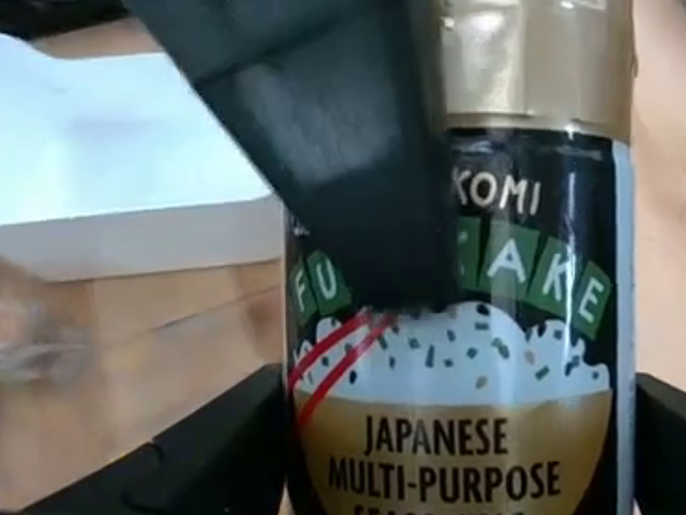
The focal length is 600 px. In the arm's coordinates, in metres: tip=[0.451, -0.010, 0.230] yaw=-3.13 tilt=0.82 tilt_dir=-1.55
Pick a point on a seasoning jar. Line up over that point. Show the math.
Seasoning jar: pixel (457, 419)
Spot straight below the gripper: (461, 396)
Offset right in the image: about -0.003 m
Offset up in the image: about -0.012 m
Image right, in the arm's axes = (cos(yaw), sin(yaw)) = (cos(-3.13), sin(-3.13)) = (-1.000, -0.012)
Image up, in the arm's axes = (-sin(yaw), cos(yaw)) = (0.012, -1.000)
Move = offset right * image right + offset up * image up = -0.003 * (-1.000, -0.012) + (-0.012) * (0.012, -1.000) = (0.003, 0.012) m
Target = tip + move = (0.451, -0.010) + (0.003, 0.012) = (0.454, 0.002) m
Distance to move = sqrt(0.003^2 + 0.012^2) = 0.012 m
Lined up before moving (within 0.02 m)? 0.012 < 0.02, so yes
